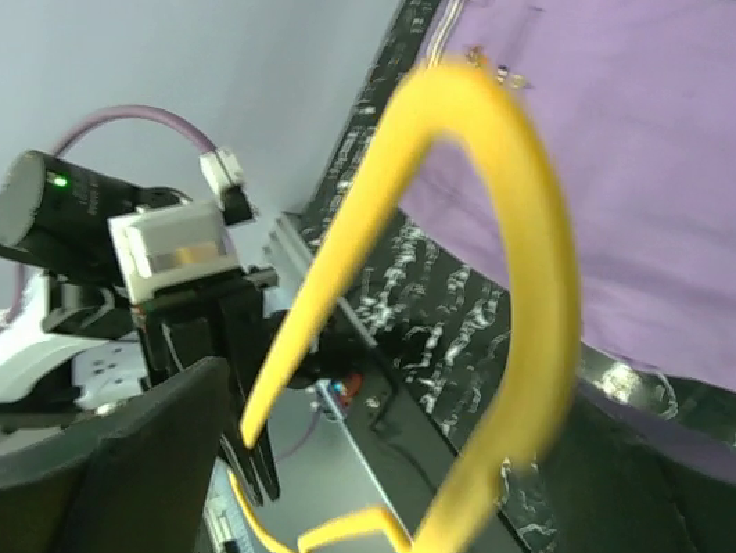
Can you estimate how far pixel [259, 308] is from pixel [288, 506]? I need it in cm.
roughly 63.0cm
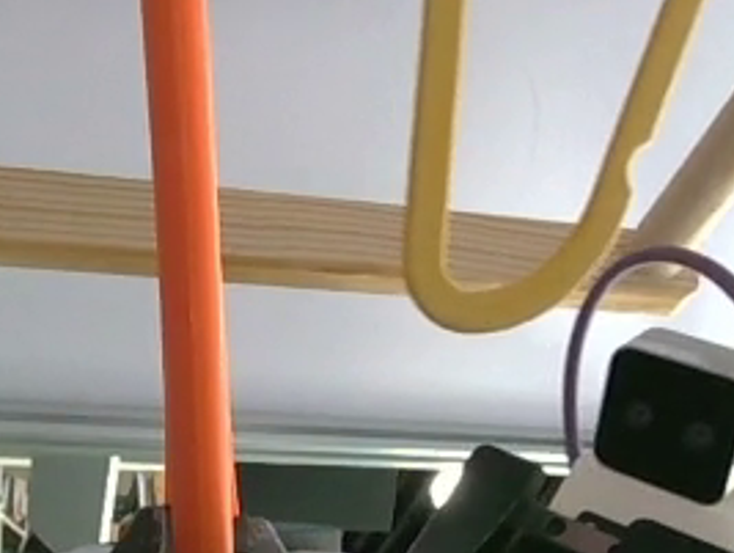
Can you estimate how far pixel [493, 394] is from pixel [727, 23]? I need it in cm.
roughly 38.8cm
